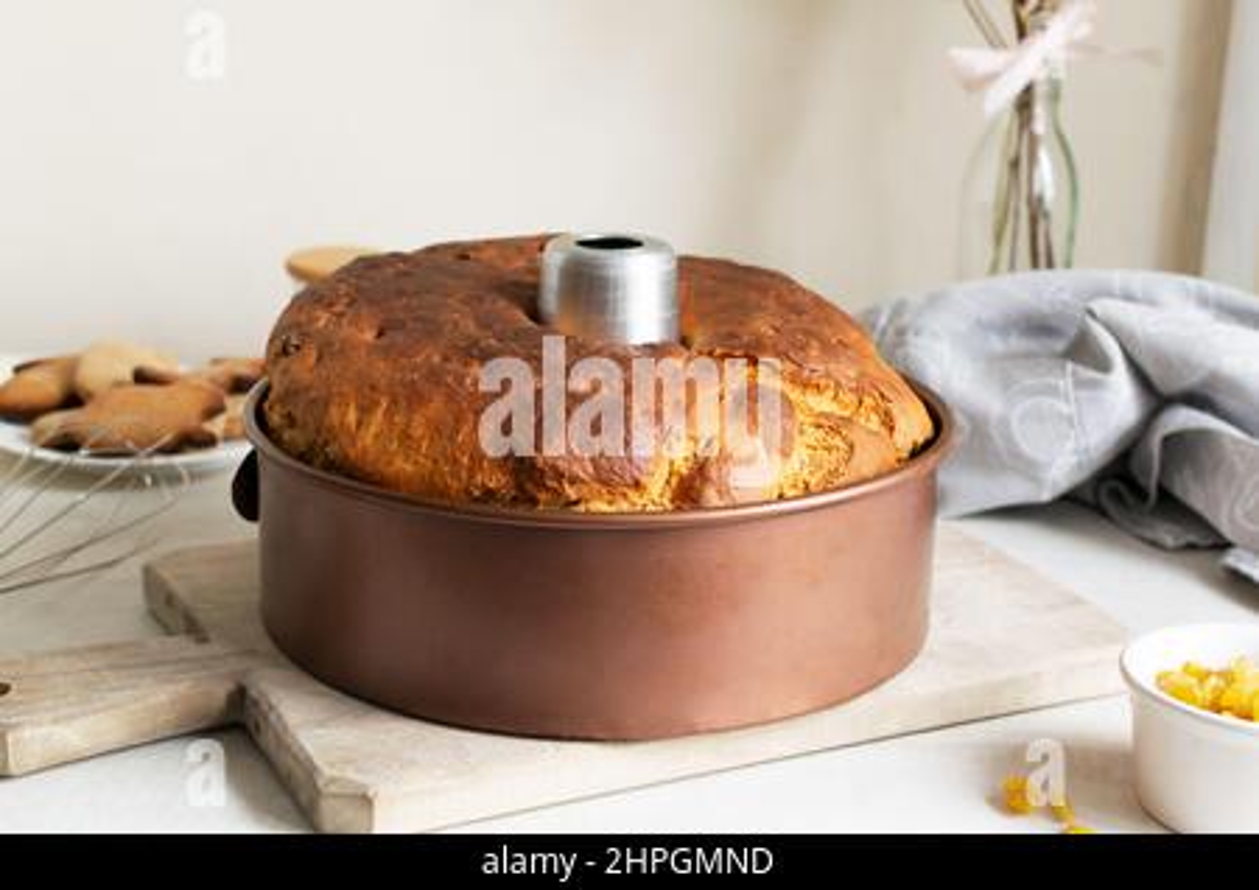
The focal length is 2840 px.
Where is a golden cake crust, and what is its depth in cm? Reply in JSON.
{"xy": [479, 309], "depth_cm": 110.7}
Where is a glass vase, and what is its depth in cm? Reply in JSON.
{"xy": [1022, 188], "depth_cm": 163.7}
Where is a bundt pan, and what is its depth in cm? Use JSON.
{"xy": [591, 597], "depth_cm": 102.6}
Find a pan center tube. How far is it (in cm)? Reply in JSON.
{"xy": [611, 289], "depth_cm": 108.4}
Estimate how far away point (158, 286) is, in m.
1.637
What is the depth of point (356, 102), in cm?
163.9
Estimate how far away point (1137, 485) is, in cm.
137.3
